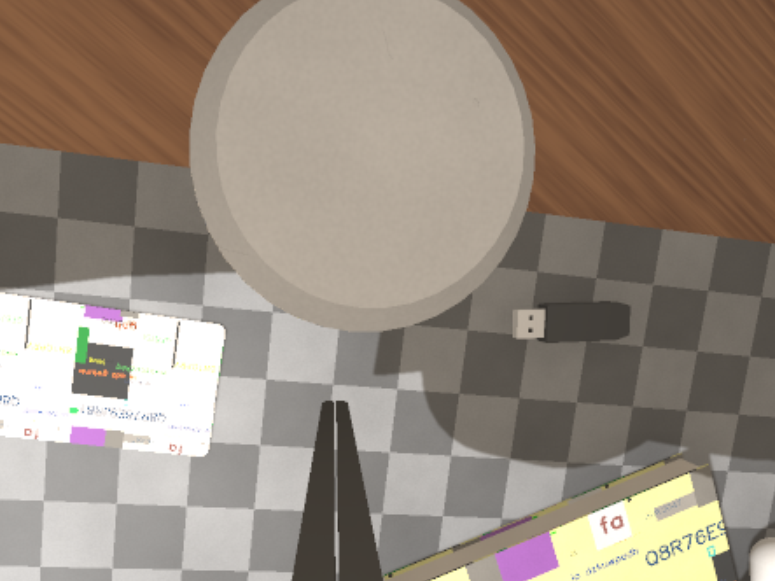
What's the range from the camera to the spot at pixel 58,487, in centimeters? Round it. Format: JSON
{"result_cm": 21}
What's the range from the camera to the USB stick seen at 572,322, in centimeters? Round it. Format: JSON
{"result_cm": 22}
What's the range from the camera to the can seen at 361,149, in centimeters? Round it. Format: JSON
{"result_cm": 8}
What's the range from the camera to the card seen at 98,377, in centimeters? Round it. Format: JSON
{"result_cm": 20}
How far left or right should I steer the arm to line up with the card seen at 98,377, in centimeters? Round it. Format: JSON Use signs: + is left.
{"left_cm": 9}
